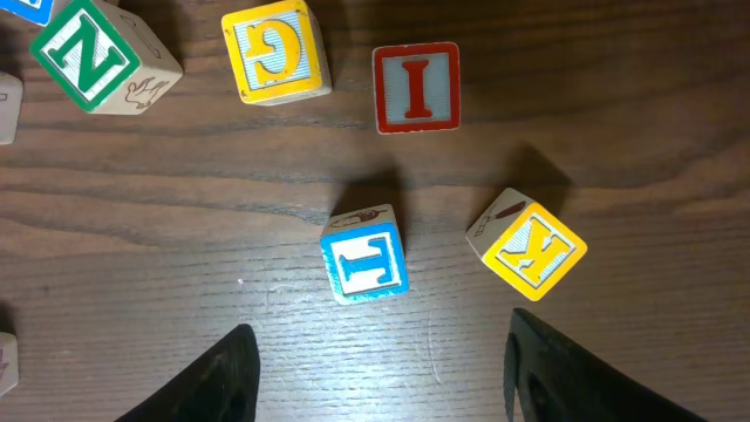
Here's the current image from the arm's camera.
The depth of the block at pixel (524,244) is 146 millimeters.
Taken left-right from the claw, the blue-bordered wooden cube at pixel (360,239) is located 4 millimeters left.
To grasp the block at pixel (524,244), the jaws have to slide right.
